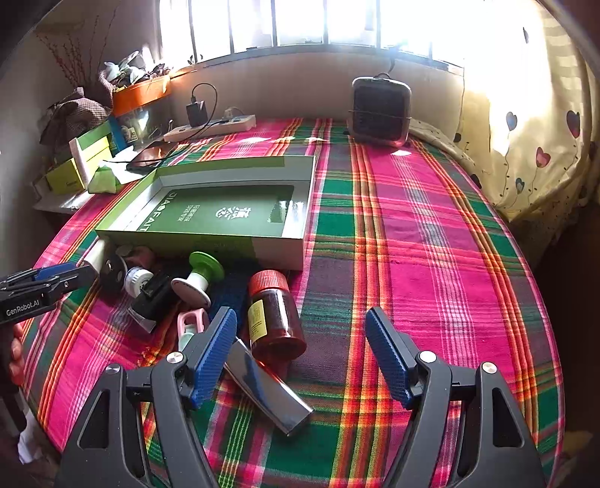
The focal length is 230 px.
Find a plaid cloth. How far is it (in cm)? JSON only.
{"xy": [403, 234], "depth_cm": 21.2}
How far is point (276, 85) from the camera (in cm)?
52.3
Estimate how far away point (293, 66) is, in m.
0.48
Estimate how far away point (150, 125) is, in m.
0.56
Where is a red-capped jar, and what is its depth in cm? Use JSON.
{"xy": [273, 321], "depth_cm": 12.3}
